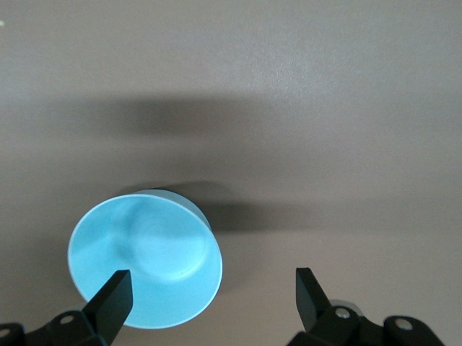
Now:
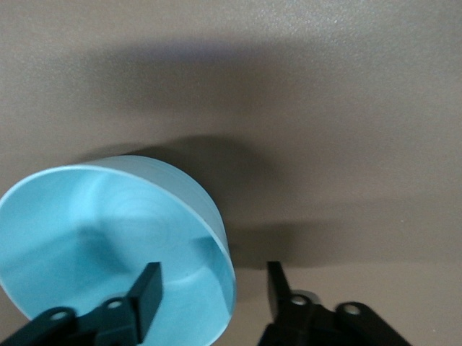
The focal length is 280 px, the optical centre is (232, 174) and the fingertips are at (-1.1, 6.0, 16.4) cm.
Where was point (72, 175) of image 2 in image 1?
[118, 202]
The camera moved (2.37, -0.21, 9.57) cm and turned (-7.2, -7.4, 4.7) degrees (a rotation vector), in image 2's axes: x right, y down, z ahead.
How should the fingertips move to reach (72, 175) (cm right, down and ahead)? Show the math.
Match in image 1: (118, 202)
Lens distortion: small
Without the rotation = (118, 202) rotated by (7.2, 7.4, -4.7) degrees = (160, 174)
Shift in x = 160 - 72 = 88 px
Pixels from centre = 160 - 232 = -72 px
Depth = (focal length * move right - pixels from centre * move ahead) / shift = (280 * 2.37 - (-72) * 9.57) / 88 = (663.6 - (-689.04)) / 88 = 1352.64 / 88 = 15.4 cm
Right of the camera = (x - centre x) * depth / focal length = (72 - 232) * 15.4 / 280 = -8.8 cm
Down from the camera = (y - centre y) * depth / focal length = (175 - 174) * 15.4 / 280 = 0.1 cm
From the fingertips = (right, down, depth) - fingertips = (-8.8, 0.1, 15.4) - (-1.1, 6.0, 16.4) = (-7.7, -5.9, -1.0) cm
Is that point where the fingertips would close? no
